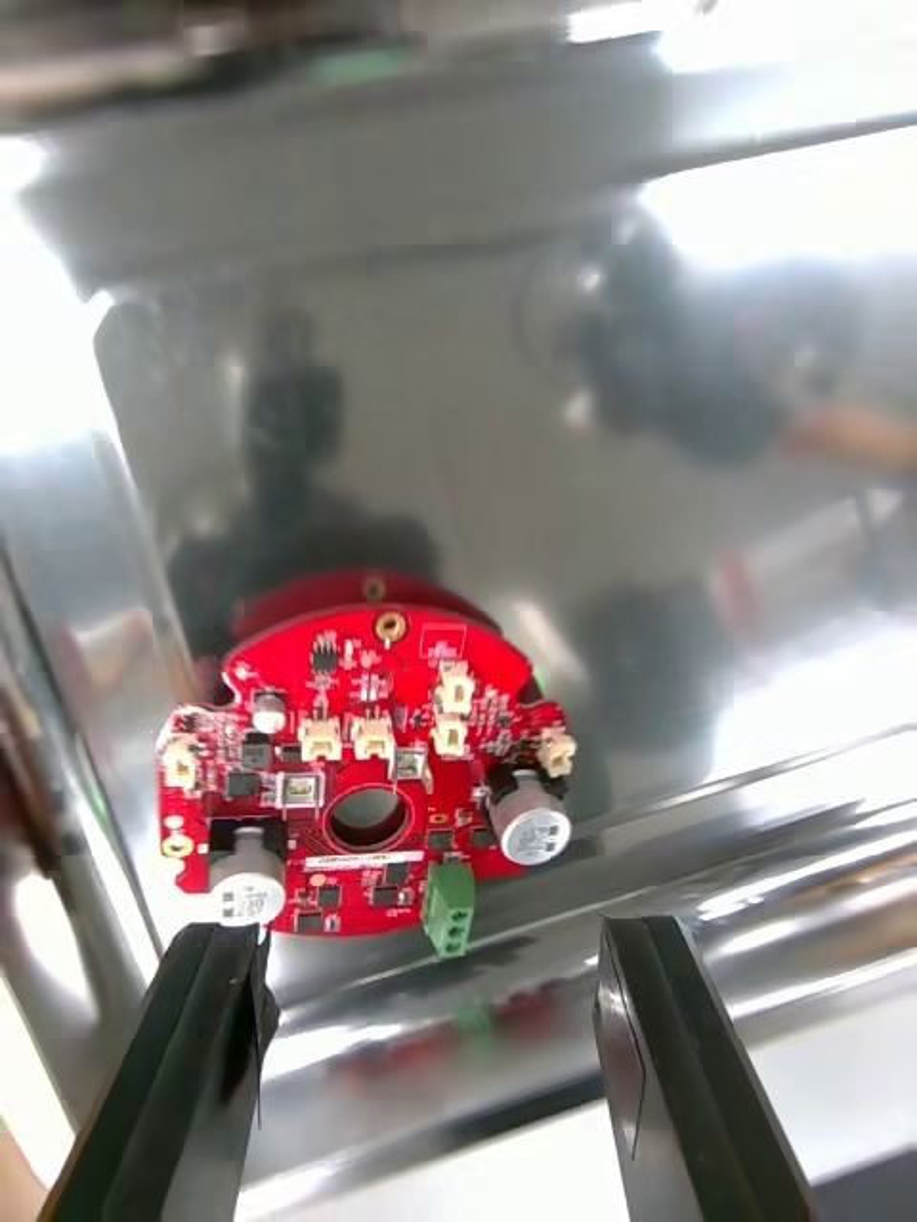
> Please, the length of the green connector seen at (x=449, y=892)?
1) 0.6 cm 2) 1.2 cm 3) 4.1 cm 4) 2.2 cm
4)
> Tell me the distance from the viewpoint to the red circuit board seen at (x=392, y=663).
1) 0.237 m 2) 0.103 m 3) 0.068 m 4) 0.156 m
4)
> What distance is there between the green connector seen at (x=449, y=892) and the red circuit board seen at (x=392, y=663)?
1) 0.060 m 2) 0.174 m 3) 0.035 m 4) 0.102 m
1)
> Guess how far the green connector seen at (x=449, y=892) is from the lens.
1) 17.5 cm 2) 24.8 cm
1)
